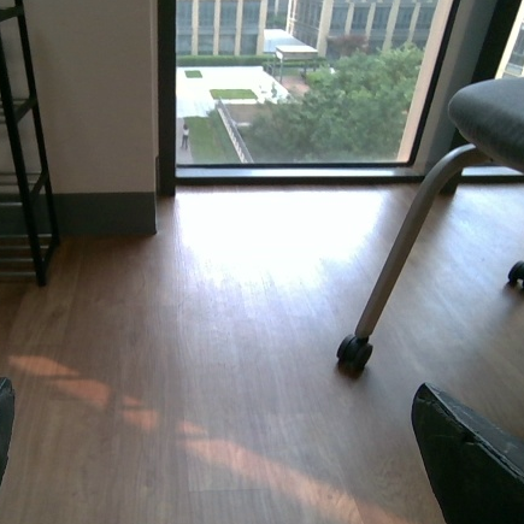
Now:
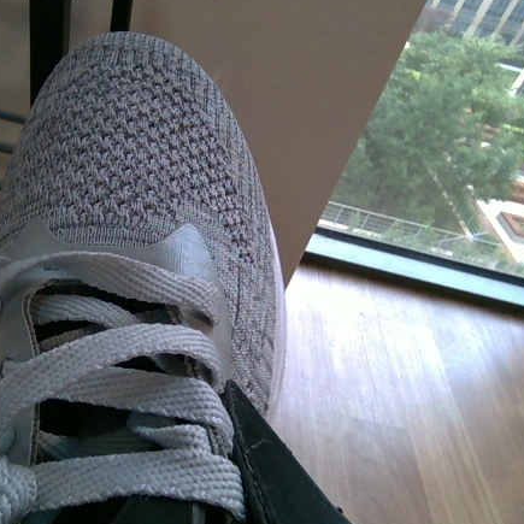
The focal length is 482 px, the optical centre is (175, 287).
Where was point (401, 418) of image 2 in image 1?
hidden
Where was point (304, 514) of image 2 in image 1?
on the gripper
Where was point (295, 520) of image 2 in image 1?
on the gripper
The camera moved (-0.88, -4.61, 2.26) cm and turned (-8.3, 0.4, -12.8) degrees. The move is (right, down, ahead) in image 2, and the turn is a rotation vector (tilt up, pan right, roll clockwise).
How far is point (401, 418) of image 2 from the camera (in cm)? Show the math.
In image 1: hidden, so can't triangulate
Depth ≈ 76.6 cm
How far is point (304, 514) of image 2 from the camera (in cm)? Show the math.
In image 1: it moves with the camera, so can't triangulate
Depth ≈ 6.2 cm
